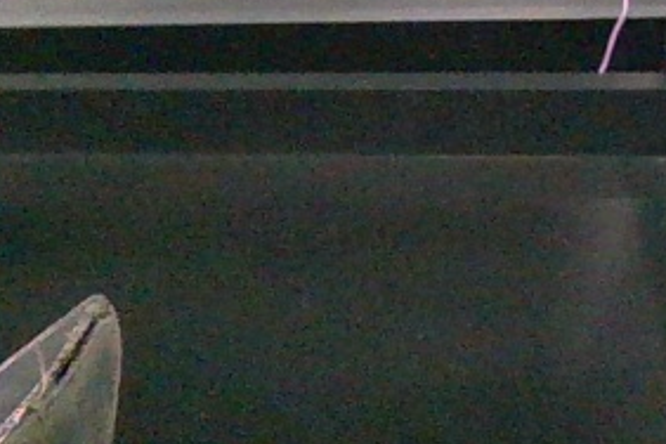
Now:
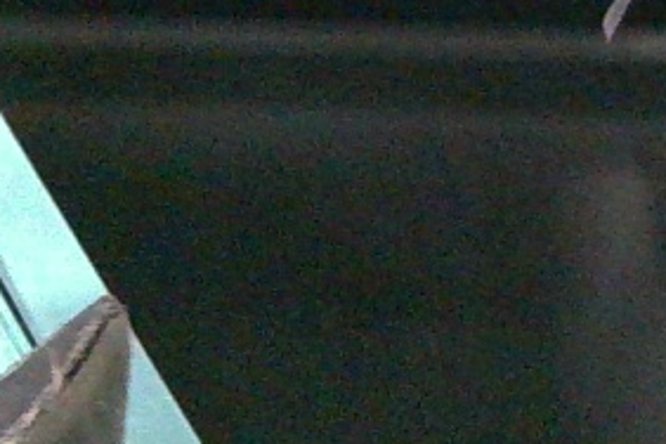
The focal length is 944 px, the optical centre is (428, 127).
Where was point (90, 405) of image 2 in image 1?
on the gripper
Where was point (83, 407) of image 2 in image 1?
on the gripper
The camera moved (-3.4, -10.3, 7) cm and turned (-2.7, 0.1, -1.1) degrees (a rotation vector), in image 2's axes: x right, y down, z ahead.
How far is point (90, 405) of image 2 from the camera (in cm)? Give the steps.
Same point in image 1: it moves with the camera, so can't triangulate
Estimated depth: about 8.7 cm
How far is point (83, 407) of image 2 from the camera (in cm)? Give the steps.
Same point in image 1: it moves with the camera, so can't triangulate
Estimated depth: about 8.6 cm
